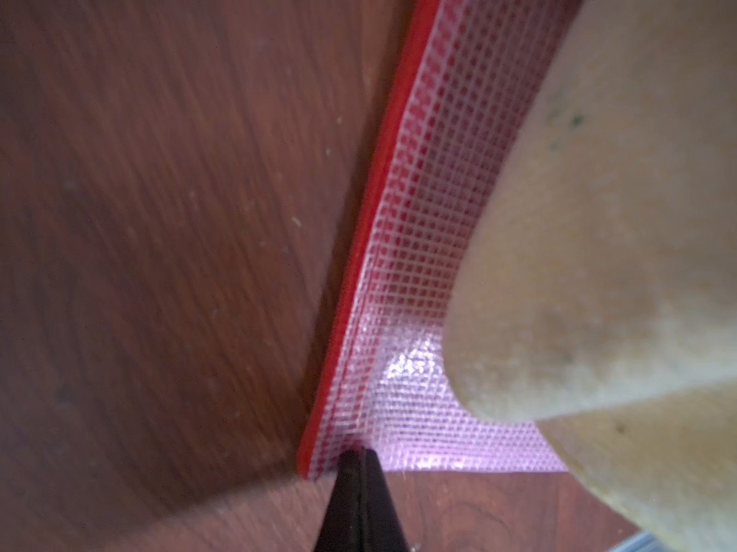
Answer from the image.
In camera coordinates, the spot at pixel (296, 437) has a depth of 91 mm.
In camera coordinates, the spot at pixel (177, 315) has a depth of 70 mm.
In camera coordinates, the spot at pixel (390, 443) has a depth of 98 mm.
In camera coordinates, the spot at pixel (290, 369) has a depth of 83 mm.
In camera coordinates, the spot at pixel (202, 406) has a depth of 79 mm.
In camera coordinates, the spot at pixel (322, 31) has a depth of 62 mm.
